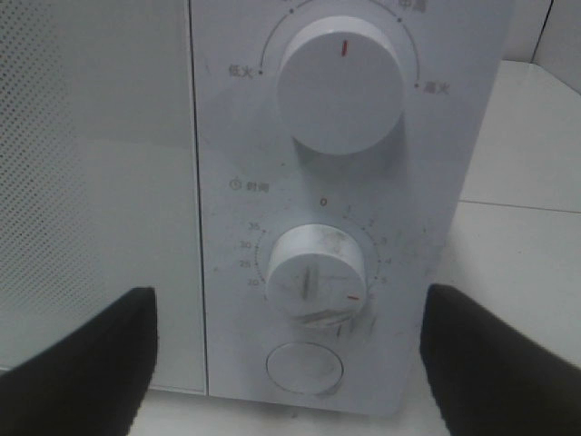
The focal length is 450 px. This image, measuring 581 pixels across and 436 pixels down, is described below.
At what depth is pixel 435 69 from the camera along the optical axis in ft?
0.459

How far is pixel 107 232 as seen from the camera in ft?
0.612

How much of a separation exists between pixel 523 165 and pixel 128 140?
1.651 ft

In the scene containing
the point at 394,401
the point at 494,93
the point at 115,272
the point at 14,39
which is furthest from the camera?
the point at 494,93

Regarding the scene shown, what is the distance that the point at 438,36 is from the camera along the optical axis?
0.135 m

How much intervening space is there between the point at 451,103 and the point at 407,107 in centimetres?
1.4

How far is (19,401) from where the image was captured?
2.67 inches

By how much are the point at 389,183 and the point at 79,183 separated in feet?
0.385

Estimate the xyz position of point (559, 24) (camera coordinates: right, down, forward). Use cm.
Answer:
(51.7, -33.7, 87.8)

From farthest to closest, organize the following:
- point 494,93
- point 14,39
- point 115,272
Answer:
point 494,93 → point 115,272 → point 14,39

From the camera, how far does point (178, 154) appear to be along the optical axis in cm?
16.4

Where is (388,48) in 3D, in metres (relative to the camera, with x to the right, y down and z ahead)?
(0.027, -0.042, 0.125)

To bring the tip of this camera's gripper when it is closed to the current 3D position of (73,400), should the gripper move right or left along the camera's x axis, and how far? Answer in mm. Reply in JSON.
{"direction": "left", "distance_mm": 36}

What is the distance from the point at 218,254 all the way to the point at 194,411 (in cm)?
10.8

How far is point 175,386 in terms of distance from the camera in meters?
0.231

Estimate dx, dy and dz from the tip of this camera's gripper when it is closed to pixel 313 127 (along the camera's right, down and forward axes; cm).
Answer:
(0.7, -5.3, 1.5)

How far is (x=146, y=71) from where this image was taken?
0.150 meters

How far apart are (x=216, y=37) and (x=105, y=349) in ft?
0.315

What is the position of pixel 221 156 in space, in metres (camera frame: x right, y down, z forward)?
(-0.025, -0.015, 0.162)

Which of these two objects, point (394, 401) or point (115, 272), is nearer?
point (115, 272)

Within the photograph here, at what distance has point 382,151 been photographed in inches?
6.08

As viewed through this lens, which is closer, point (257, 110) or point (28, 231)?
point (257, 110)

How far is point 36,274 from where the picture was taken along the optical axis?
0.202m

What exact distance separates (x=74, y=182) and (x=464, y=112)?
14.3cm

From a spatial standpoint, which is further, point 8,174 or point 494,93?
point 494,93

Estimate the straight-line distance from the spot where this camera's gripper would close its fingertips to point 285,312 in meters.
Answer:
0.054

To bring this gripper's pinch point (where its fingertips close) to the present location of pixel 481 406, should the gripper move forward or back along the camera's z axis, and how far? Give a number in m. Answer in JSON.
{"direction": "back", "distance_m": 0.029}
